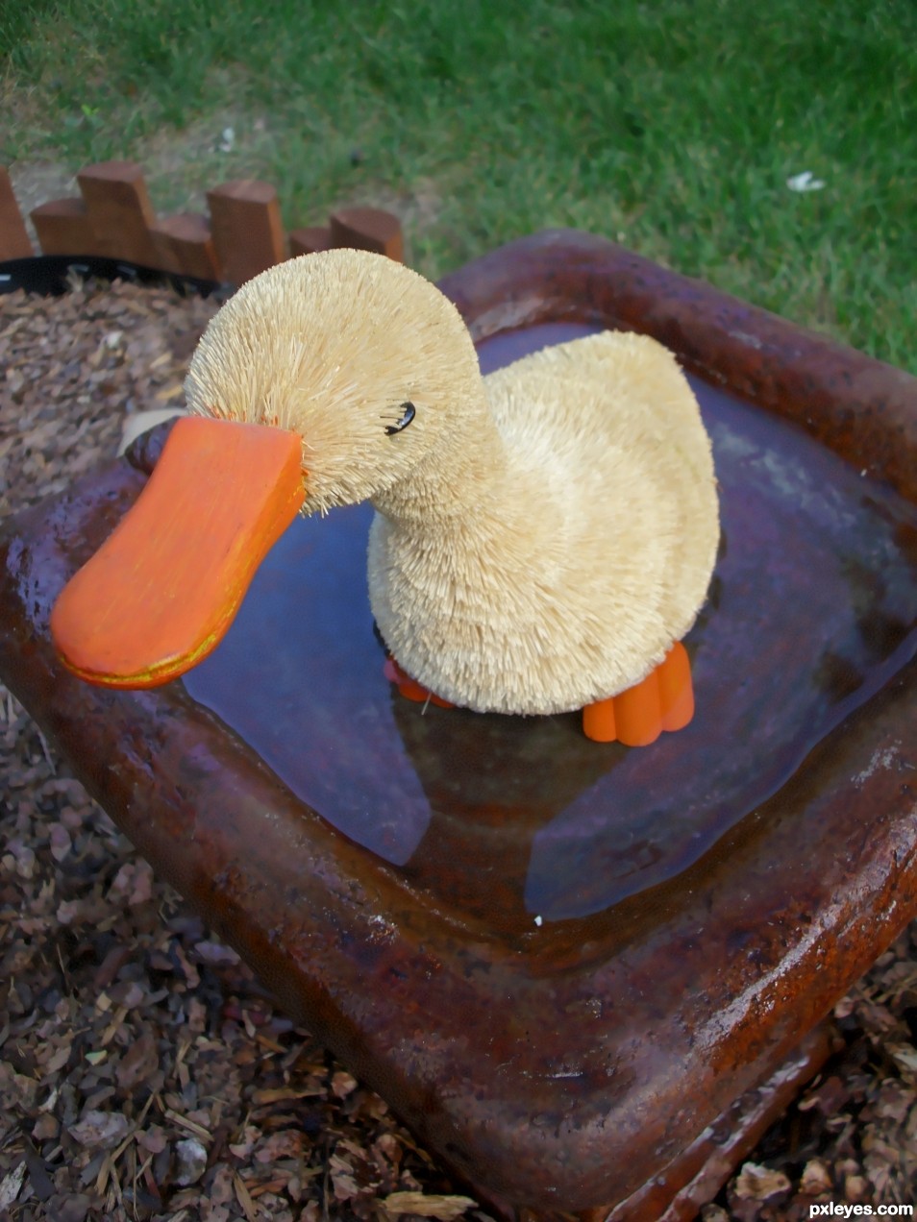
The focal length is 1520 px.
the orange duck bill at 180,553 depth (from camera) - 19in.
object width the straw duck figurine at 453,484 - 6in.
the orange duck bill at 180,553 actual length - 4in.
